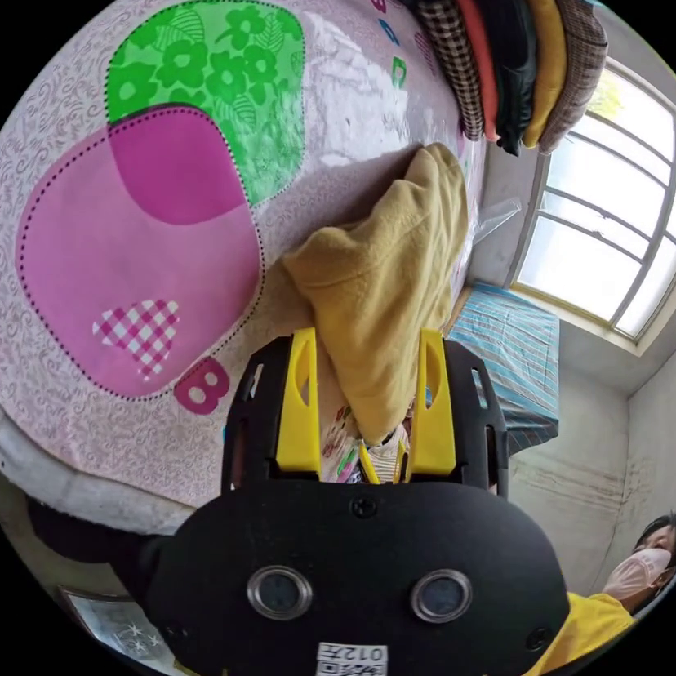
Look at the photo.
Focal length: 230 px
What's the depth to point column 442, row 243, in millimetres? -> Close to 322 mm.
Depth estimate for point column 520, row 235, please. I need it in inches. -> Roughly 65.5 in.
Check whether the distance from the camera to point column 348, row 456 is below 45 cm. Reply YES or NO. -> NO
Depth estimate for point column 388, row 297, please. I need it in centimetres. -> The camera is 24.3 cm from point column 388, row 297.
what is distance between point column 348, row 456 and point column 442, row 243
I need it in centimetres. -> About 63.4 cm.
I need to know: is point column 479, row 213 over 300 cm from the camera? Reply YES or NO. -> NO
